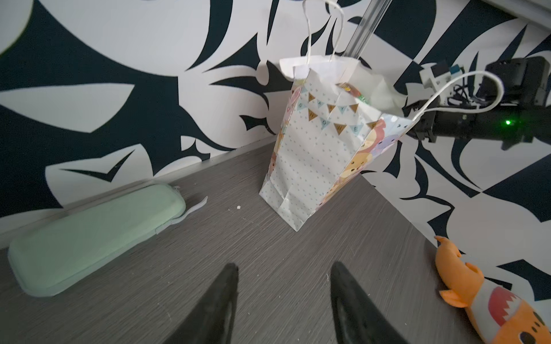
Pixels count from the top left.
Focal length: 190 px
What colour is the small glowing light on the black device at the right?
Green

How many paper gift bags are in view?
Just one

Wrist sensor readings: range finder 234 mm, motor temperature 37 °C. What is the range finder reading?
The range finder reads 234 mm.

what's the real distance the green case at 89,238 to the surface at 490,123
Use a full sentence.
The distance from the green case at 89,238 to the surface at 490,123 is 0.620m.

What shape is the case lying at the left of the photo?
Long with rounded ends

